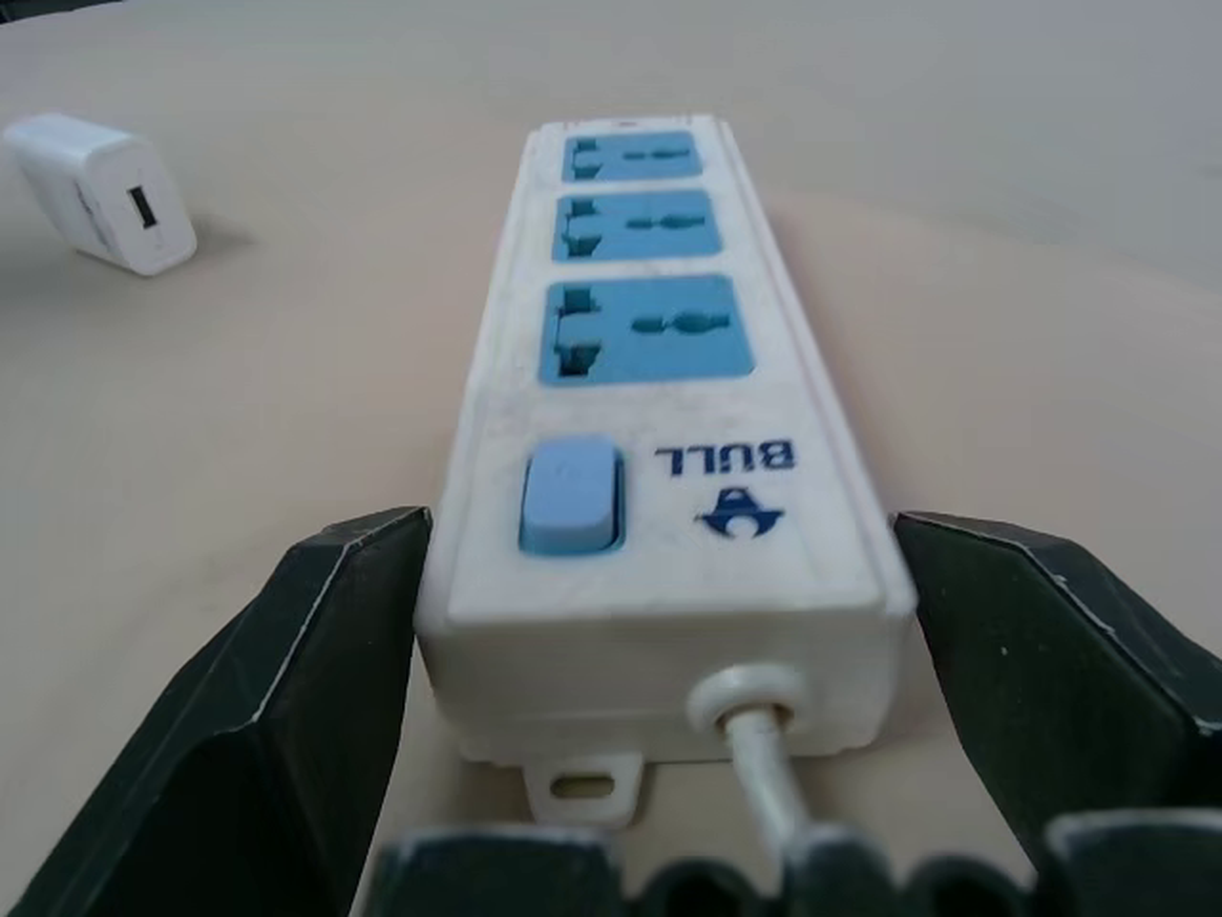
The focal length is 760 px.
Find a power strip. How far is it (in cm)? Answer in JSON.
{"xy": [663, 554], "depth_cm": 8.5}
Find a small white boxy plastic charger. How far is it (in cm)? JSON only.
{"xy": [100, 180], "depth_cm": 20.1}
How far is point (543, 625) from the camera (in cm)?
8.1
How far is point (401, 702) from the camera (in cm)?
8.6
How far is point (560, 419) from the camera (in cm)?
10.4
